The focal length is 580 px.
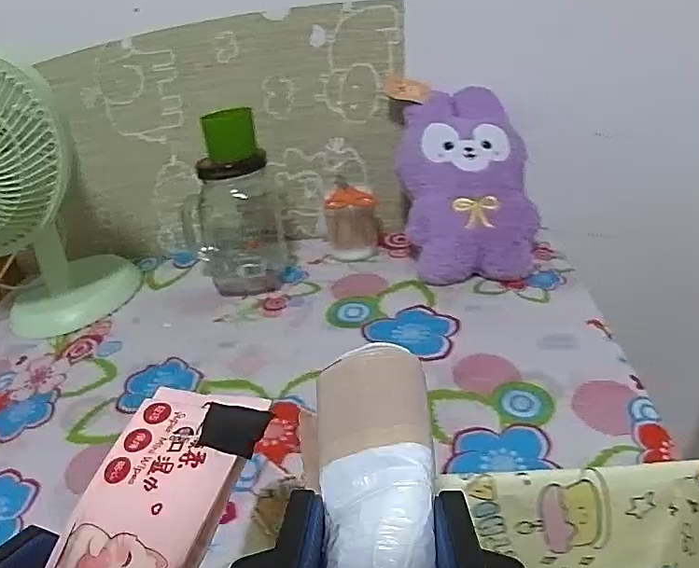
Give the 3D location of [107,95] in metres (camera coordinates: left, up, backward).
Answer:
(0.296, 0.240, -0.640)

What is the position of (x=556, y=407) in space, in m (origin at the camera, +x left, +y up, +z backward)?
(-0.151, -0.087, -0.392)

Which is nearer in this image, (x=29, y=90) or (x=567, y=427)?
(x=567, y=427)

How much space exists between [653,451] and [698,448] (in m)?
0.702

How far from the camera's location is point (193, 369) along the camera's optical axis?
484mm

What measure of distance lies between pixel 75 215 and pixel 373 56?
43.4 centimetres

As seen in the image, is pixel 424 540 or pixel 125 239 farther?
pixel 125 239

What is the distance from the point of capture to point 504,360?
0.450 m

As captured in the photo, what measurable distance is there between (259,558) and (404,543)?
2.8cm

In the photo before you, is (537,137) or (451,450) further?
(537,137)

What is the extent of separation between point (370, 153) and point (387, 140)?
1.04 inches

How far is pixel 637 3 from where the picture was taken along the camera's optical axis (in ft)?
1.853

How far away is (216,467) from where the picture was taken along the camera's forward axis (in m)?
0.136

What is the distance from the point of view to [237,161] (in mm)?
542

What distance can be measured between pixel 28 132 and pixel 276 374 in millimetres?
317

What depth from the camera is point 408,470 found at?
112 mm

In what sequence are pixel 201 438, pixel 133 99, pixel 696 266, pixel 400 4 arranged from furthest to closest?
pixel 696 266 → pixel 133 99 → pixel 400 4 → pixel 201 438

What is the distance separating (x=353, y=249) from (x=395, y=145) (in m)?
0.138

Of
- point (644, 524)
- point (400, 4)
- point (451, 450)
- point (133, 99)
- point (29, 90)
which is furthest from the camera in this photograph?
point (133, 99)

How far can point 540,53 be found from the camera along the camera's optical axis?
1.988 ft

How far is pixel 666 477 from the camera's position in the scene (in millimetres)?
205

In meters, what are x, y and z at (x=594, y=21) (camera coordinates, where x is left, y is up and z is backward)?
(-0.278, 0.317, -0.583)

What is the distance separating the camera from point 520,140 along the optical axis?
591mm
